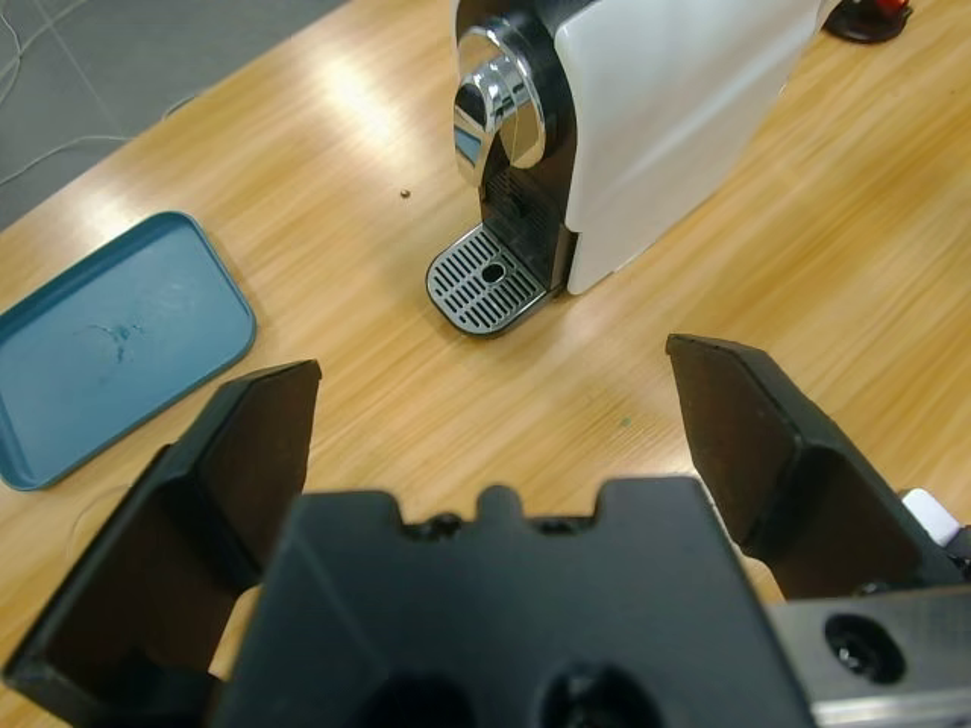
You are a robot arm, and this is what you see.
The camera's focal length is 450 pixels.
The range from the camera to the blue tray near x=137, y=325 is 39 centimeters.
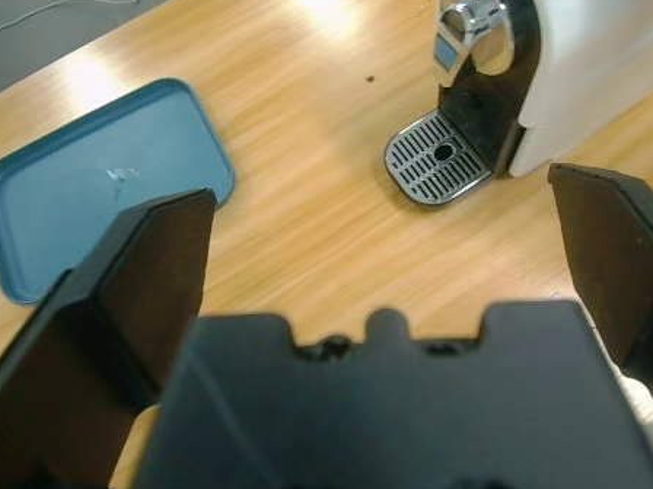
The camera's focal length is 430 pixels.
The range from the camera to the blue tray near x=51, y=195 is 44 centimeters.
